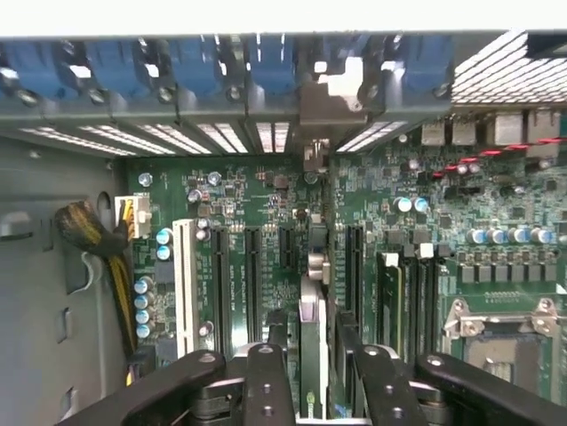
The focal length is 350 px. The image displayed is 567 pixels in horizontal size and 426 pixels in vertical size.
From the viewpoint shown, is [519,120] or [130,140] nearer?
[130,140]

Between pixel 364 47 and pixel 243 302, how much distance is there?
0.534 feet

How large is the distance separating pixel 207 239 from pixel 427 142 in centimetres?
13.9

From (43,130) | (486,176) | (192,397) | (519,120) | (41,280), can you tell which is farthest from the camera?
(486,176)

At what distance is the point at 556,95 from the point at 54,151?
0.23 metres

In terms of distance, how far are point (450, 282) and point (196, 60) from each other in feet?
0.65

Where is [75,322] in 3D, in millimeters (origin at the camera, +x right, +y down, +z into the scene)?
(-100, 53, 166)

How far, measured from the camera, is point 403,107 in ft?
0.34

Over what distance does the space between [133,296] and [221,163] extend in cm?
9.6

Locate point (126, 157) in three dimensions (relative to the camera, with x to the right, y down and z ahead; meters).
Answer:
(-0.093, -0.033, 0.206)

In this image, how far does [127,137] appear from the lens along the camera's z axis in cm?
14.0

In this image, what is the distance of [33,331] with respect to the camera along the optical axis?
0.14m

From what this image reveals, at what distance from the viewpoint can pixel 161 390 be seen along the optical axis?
0.08 meters

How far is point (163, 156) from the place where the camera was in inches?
8.27

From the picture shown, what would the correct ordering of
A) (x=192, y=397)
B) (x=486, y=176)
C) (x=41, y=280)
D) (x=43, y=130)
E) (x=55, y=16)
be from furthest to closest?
(x=486, y=176) > (x=41, y=280) > (x=43, y=130) > (x=192, y=397) > (x=55, y=16)

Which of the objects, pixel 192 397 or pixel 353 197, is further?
pixel 353 197

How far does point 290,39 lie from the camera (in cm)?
8.2

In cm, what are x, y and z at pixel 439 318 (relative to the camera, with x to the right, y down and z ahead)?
(9.8, 6.7, 21.8)

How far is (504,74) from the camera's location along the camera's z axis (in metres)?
0.13

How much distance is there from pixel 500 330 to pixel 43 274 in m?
0.25

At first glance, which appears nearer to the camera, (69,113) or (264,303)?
(69,113)

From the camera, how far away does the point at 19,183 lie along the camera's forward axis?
130mm

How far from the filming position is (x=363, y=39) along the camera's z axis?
0.09m
